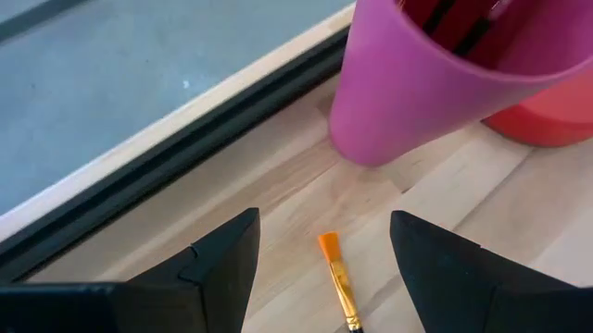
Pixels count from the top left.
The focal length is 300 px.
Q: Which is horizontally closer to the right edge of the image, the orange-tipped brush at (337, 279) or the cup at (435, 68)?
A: the cup
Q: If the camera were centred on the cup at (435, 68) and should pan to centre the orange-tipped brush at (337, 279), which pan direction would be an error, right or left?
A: right
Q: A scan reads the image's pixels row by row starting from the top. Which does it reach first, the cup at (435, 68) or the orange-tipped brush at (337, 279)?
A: the cup
